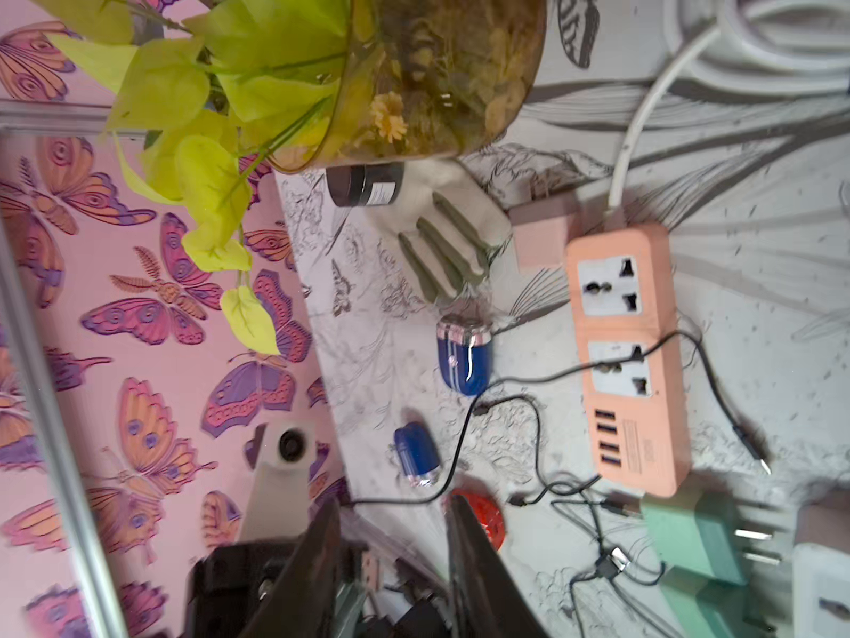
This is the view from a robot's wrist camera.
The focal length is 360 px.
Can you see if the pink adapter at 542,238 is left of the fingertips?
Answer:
no
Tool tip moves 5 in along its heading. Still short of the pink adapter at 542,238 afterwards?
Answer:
yes
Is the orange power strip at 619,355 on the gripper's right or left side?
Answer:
right
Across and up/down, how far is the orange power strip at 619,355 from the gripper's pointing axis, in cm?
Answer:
right: 14.2, down: 3.5
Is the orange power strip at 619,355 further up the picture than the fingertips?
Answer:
yes
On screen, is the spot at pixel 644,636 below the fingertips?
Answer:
yes
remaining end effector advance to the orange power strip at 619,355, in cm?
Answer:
13.1
